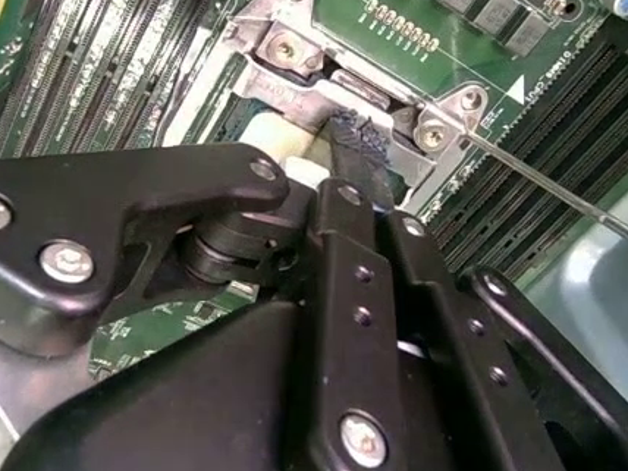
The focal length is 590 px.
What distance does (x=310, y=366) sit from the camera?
0.07 meters

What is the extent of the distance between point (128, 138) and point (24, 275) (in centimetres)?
9.5

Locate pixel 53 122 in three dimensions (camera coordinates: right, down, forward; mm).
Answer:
(-68, -29, 148)

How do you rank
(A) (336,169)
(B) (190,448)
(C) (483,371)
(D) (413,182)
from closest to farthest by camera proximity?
1. (B) (190,448)
2. (C) (483,371)
3. (A) (336,169)
4. (D) (413,182)

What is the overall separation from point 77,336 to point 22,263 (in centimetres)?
1.1

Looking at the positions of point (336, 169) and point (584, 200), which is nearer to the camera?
point (336, 169)

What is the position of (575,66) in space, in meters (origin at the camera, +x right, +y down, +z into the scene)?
(0.069, -0.045, 0.152)

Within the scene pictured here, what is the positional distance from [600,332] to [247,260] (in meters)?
0.12

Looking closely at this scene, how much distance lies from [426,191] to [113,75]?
0.300ft

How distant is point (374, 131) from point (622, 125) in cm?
7.0

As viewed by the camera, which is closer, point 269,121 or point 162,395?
point 162,395

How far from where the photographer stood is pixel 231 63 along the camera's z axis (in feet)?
0.47

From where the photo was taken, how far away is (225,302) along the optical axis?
196mm

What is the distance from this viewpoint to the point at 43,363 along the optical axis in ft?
0.23

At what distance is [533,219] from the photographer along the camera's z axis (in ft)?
0.59

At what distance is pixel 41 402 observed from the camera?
2.60 inches

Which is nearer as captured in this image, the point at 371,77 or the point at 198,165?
the point at 198,165

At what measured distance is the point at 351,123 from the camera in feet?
0.49

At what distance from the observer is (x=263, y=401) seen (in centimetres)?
7.1

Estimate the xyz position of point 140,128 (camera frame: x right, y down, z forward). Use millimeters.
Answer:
(-46, -28, 151)

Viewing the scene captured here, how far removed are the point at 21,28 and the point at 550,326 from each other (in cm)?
12.6

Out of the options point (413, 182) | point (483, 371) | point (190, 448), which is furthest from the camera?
point (413, 182)

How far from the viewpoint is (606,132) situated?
16.1cm
